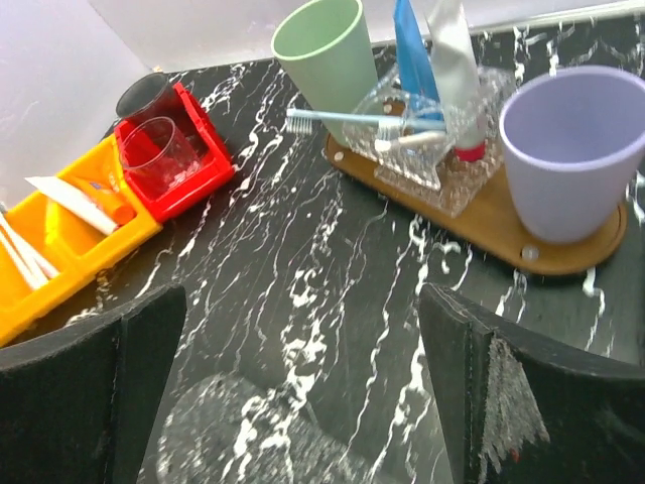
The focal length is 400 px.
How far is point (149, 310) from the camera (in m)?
0.115
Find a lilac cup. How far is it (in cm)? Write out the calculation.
Location: (571, 126)
Edges: (572, 68), (572, 242)
Apparent size = 242 − 68 = 174 px
Real size ≈ 11.7 cm
Distance from the camera = focal length × real size ÷ apparent size = 400 × 11.7 ÷ 174 = 26.9 cm
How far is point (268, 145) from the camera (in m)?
0.541
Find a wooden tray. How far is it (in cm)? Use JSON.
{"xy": [489, 222], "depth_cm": 32.7}
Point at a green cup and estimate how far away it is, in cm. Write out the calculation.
Location: (337, 63)
Edges: (283, 66), (370, 48)
Apparent size = √((370 − 283)² + (66 − 48)²) = 89 px
Real size ≈ 7.9 cm
Distance from the camera = focal length × real size ÷ apparent size = 400 × 7.9 ÷ 89 = 35.5 cm
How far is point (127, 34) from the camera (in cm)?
78.3
